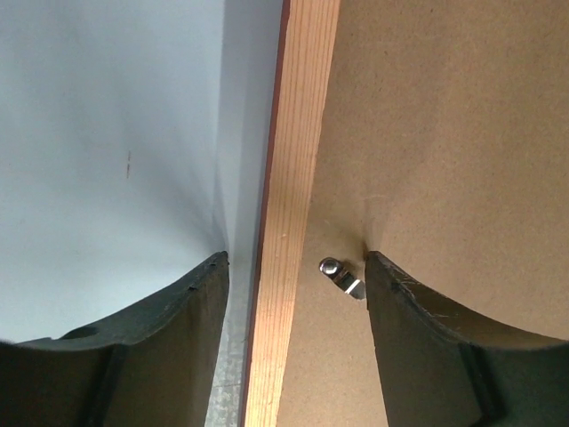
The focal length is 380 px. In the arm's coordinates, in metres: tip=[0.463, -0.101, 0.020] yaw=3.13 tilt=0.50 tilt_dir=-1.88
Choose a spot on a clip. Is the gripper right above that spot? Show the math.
Clip: pixel (343, 276)
Going straight down, the gripper lands at: (295, 262)
Error right in the image ≈ 0.020 m
Error up in the image ≈ -0.010 m
Image right, in the arm's axes = (cos(yaw), sin(yaw)) = (cos(3.13), sin(3.13)) = (-1.000, 0.012)
Image up, in the arm's axes = (-sin(yaw), cos(yaw)) = (-0.012, -1.000)
Move = error right * image right + error up * image up = 0.020 * (-1.000, 0.012) + (-0.010) * (-0.012, -1.000) = (-0.020, 0.010) m
Goal = tip + move = (0.463, -0.101) + (-0.020, 0.010) = (0.443, -0.091) m
Length of the move = sqrt((-0.020)^2 + 0.010^2) = 0.022 m
Lined up (within 0.02 m)? 0.022 >= 0.02, so no
